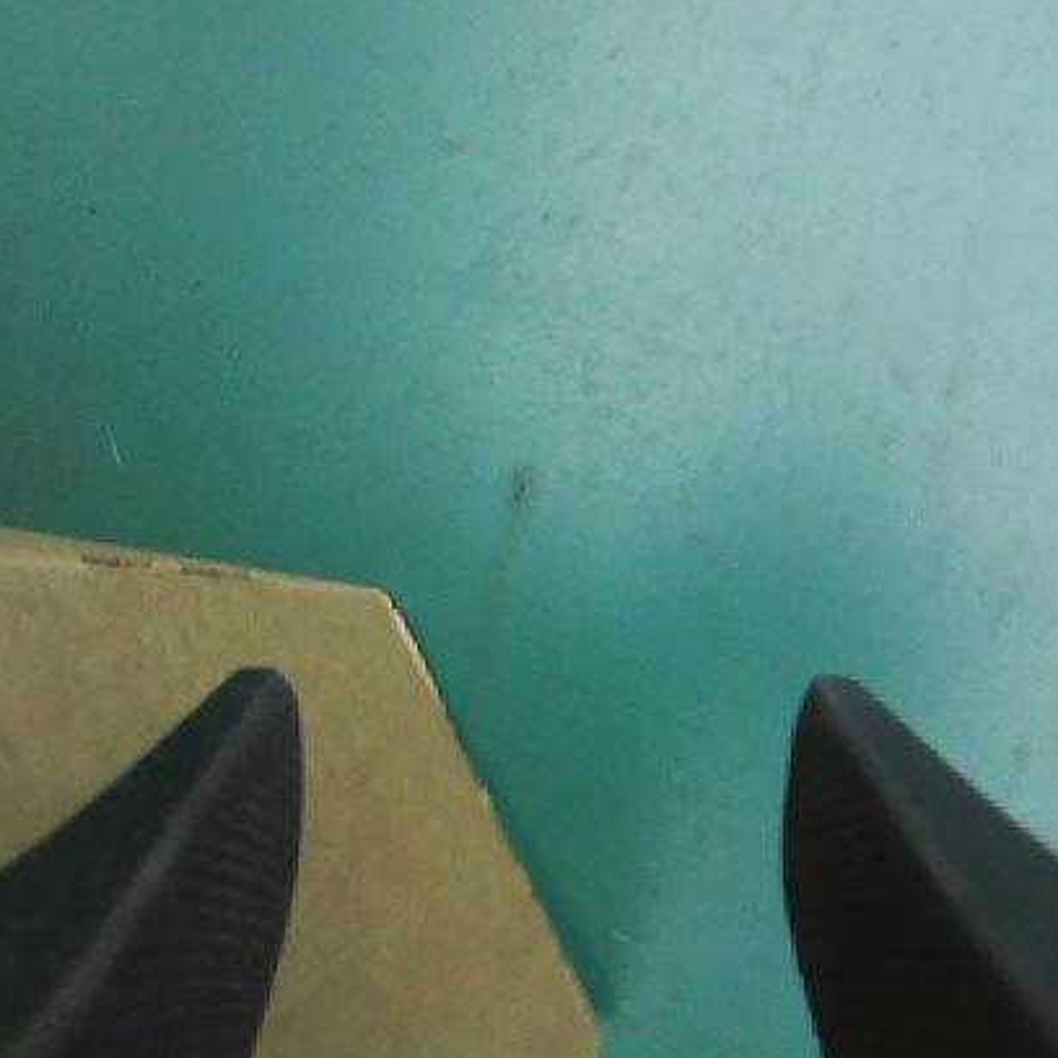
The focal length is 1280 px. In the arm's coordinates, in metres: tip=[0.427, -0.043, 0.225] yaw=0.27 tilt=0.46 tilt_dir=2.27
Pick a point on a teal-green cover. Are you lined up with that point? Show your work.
Teal-green cover: pixel (867, 255)
Going straight down, the gripper lands at: (672, 620)
Error right in the picture ≈ 0.039 m
Error up in the picture ≈ 0.076 m
Picture right, in the arm's axes = (cos(yaw), sin(yaw)) = (cos(0.27), sin(0.27)) = (0.964, 0.267)
Picture up, in the arm's axes = (-sin(yaw), cos(yaw)) = (-0.267, 0.964)
Move = error right × picture right + error up × picture up = 0.039 × (0.964, 0.267) + 0.076 × (-0.267, 0.964) = (0.017, 0.084) m
New position = tip + move = (0.427, -0.043) + (0.017, 0.084) = (0.444, 0.041) m
Distance to move = √(0.017² + 0.084²) = 0.086 m
Lined up (within 0.02 m)? 0.086 ≥ 0.02, so no
